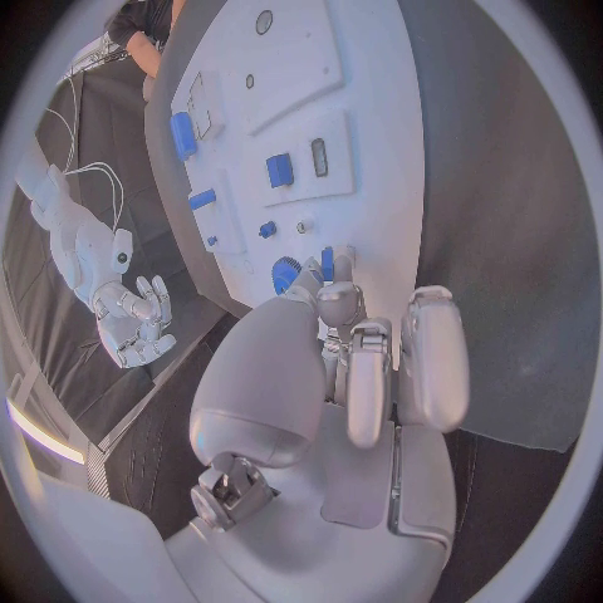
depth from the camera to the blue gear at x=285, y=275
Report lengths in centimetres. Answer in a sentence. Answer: The depth of the blue gear at x=285, y=275 is 20.7 cm.
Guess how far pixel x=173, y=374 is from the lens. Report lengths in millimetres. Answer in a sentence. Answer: The distance between the lens and pixel x=173, y=374 is 996 mm.
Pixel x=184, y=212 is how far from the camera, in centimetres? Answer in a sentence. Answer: From the lens, pixel x=184, y=212 is about 39.1 cm away.
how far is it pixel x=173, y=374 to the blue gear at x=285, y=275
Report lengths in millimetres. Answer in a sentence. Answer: distance from pixel x=173, y=374 to the blue gear at x=285, y=275 is roughly 1306 mm
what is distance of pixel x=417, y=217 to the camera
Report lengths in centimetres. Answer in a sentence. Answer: From the lens, pixel x=417, y=217 is about 10.0 cm away.
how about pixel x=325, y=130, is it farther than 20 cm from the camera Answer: no
